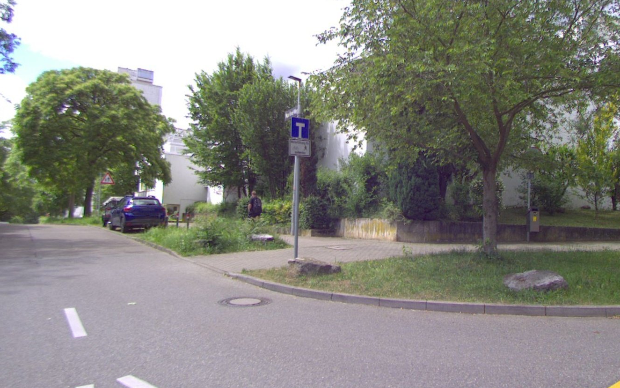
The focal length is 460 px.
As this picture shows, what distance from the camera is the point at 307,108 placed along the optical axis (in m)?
8.86

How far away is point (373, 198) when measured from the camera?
19.6 m

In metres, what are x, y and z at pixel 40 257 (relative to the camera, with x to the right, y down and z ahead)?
(-6.62, 1.50, 12.11)

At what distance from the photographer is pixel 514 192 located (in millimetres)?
22938

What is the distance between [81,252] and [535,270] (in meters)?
11.4

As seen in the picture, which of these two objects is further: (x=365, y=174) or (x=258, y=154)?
(x=258, y=154)

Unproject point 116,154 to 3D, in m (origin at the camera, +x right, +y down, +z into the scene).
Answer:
(-15.85, -3.11, 40.03)

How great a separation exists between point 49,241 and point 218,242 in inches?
258

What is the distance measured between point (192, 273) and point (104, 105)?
3002cm

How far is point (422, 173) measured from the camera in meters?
15.5

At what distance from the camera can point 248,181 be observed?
28200 millimetres

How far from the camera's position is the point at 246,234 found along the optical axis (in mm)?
14229

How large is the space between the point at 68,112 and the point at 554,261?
3952cm

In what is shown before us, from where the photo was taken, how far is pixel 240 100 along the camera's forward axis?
23.5 m

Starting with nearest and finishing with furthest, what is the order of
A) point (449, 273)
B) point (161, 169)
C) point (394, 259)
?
point (449, 273) < point (394, 259) < point (161, 169)

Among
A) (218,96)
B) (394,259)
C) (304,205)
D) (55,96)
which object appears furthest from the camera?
(55,96)

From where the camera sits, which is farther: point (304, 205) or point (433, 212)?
point (304, 205)

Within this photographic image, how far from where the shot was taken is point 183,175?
46269 millimetres

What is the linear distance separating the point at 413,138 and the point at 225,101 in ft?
58.1

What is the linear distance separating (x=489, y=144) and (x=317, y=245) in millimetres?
6127

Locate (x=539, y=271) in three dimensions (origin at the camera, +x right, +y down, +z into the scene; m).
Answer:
(3.65, 1.18, 7.10)

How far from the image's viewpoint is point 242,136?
79.1 feet

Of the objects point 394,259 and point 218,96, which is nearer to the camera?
point 394,259
